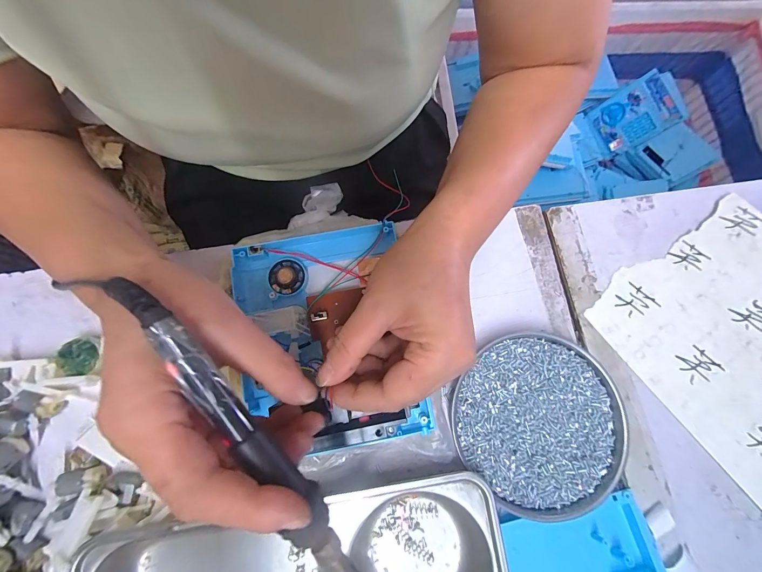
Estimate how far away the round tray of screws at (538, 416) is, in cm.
26.4
